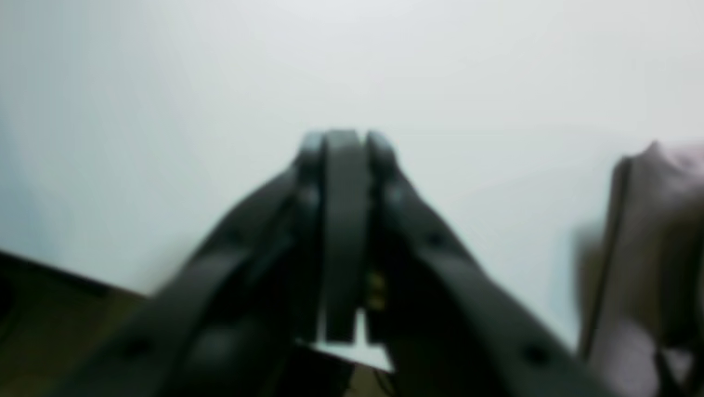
quick q: the spot at x=554, y=24 under 0.49 meters from the cam?
Answer: yes
Is the spot at x=142, y=337 at less than 0.04 meters from the camera?
Answer: no
Give me the depth of the spot at x=217, y=92. Answer in m.
Answer: about 0.180 meters
If you measured straight from the spot at x=679, y=217 to the spot at x=651, y=341 with a ruler, what would you get in m?
Answer: about 0.059 meters
Estimate the true distance between the spot at x=142, y=337 and the spot at x=217, y=92. Answer in m.
Answer: about 0.129 meters
What's the depth to the spot at x=90, y=100 in m?
Answer: about 0.168 meters
I want to know how far the spot at x=495, y=263 is from the camera. Answer in m.
Answer: about 0.225 meters
